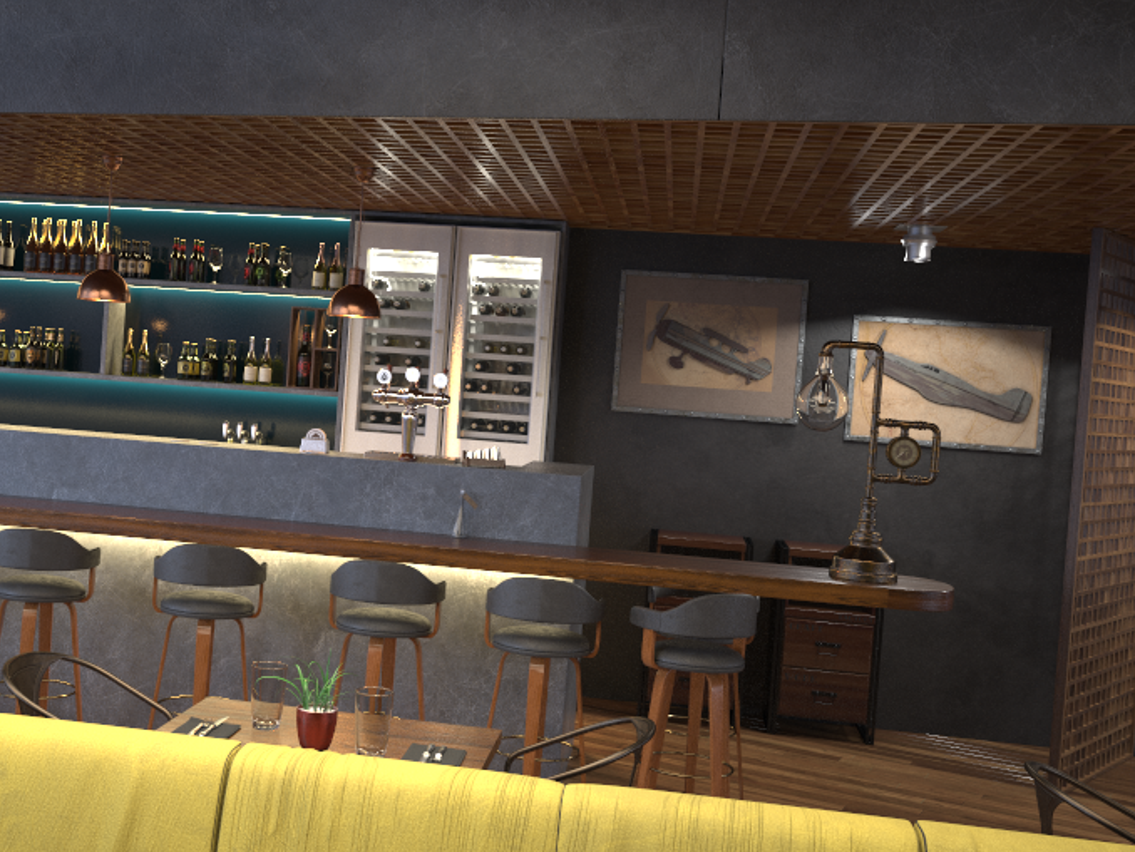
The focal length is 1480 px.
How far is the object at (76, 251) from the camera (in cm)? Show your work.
Opposite edges: (78, 220), (77, 275)
True size ≈ 33.1 cm
Apparent size = √((78 - 77)² + (275 - 220)²) = 55 px
Distance from the camera = focal length × true size / apparent size = 1480 × 33.1 / 55 = 890.7 cm
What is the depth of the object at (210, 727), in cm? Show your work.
Opposite edges: (179, 725), (239, 730)
True size ≈ 16.6 cm
Apparent size = √((239 - 179)² + (730 - 725)²) = 60 px
Distance from the camera = focal length × true size / apparent size = 1480 × 16.6 / 60 = 409.5 cm
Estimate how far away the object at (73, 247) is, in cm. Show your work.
Opposite edges: (73, 220), (73, 274)
True size ≈ 32.2 cm
Apparent size = 274 - 220 = 54 px
Distance from the camera = focal length × true size / apparent size = 1480 × 32.2 / 54 = 882.5 cm
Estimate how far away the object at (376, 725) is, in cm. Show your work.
Opposite edges: (374, 686), (372, 756)
True size ≈ 18.6 cm
Apparent size = √((374 - 372)² + (756 - 686)²) = 70 px
Distance from the camera = focal length × true size / apparent size = 1480 × 18.6 / 70 = 393.3 cm
